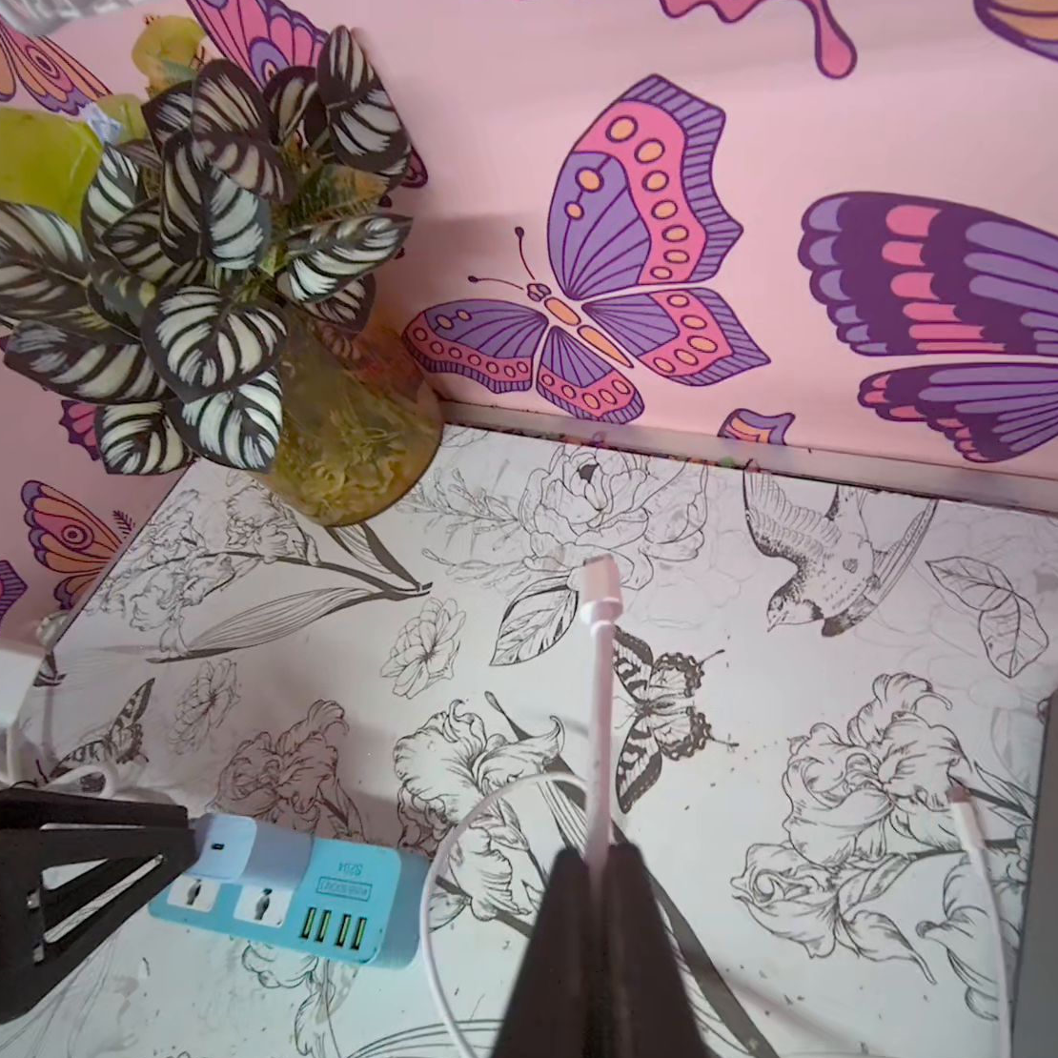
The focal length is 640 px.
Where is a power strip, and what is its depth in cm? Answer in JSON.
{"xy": [283, 889], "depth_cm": 33.7}
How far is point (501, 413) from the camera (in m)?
0.537
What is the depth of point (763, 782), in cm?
31.9
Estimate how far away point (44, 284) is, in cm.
28.1
